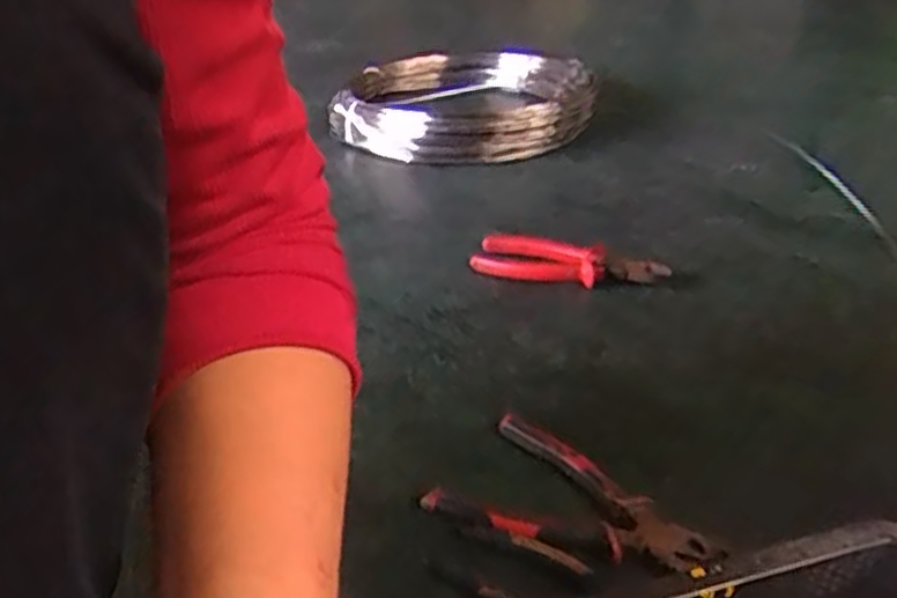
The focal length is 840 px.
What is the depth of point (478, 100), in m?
1.198
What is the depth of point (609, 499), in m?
0.564
